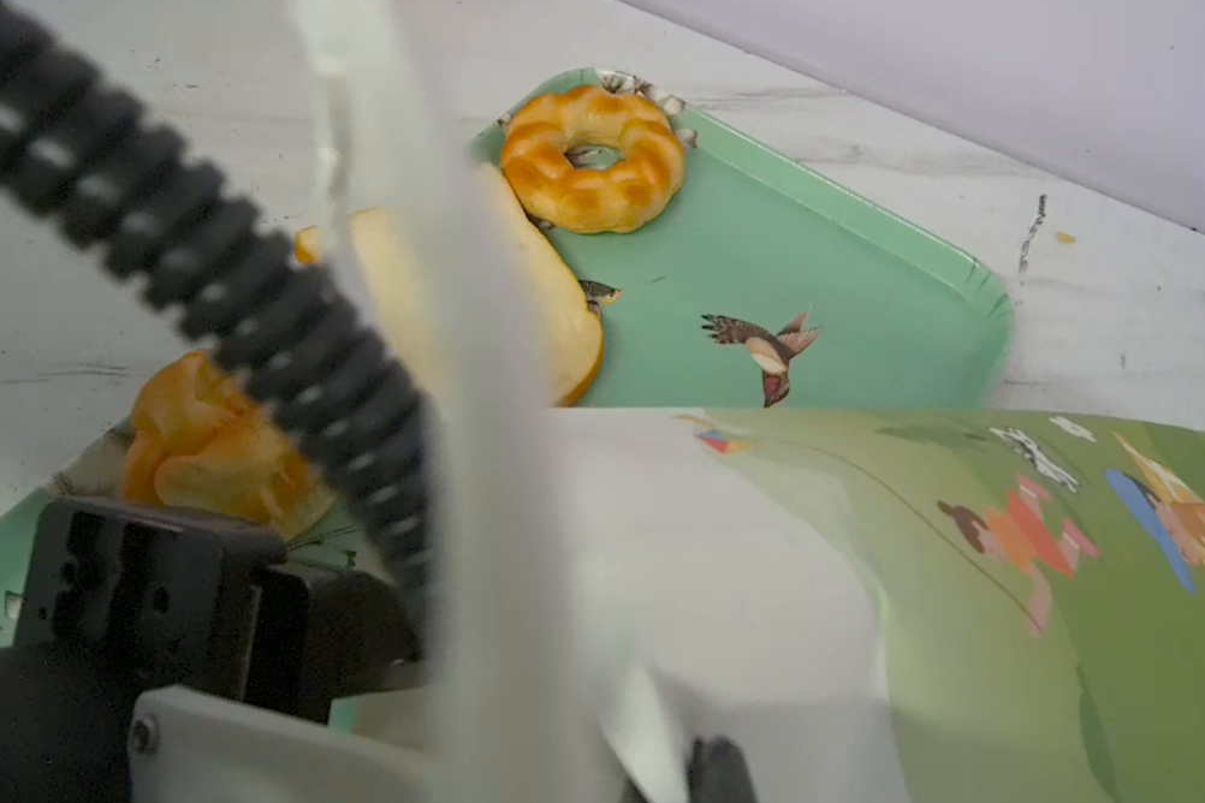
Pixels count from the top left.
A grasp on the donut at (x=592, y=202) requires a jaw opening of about 4.0 inches.
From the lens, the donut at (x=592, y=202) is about 17.1 inches away.
